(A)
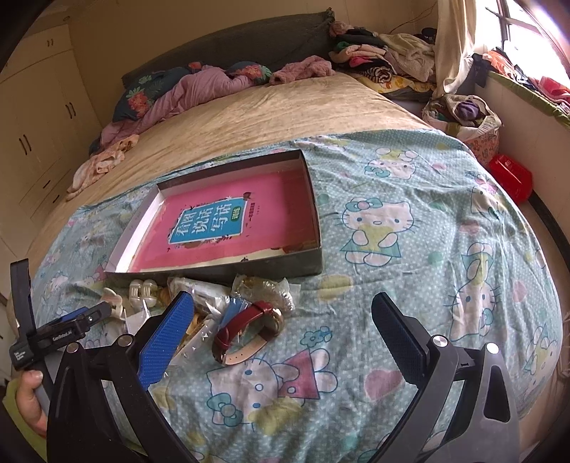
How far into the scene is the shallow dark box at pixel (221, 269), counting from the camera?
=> about 214 mm
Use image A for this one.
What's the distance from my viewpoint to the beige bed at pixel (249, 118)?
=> about 676 mm
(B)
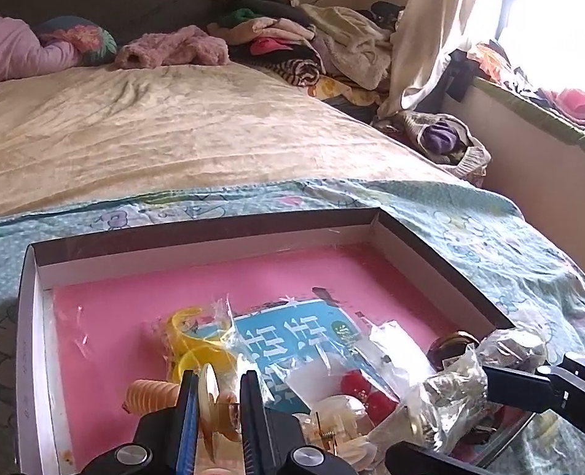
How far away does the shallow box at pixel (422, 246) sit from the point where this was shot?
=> about 319 mm
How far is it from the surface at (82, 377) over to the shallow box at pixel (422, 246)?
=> about 279 mm
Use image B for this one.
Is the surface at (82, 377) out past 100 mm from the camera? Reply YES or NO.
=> YES
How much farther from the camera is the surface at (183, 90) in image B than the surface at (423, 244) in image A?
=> 651 mm
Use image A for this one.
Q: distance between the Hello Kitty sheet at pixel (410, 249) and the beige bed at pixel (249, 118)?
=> about 671 mm
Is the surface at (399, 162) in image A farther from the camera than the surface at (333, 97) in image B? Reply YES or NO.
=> NO
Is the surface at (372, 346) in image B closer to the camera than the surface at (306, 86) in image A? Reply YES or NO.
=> YES
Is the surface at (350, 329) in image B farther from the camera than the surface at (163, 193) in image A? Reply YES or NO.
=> NO
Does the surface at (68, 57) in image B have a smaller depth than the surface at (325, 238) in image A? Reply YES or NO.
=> NO
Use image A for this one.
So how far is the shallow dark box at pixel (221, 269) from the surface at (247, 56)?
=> about 1984 mm
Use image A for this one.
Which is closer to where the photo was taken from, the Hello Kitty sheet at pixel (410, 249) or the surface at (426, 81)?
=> the Hello Kitty sheet at pixel (410, 249)
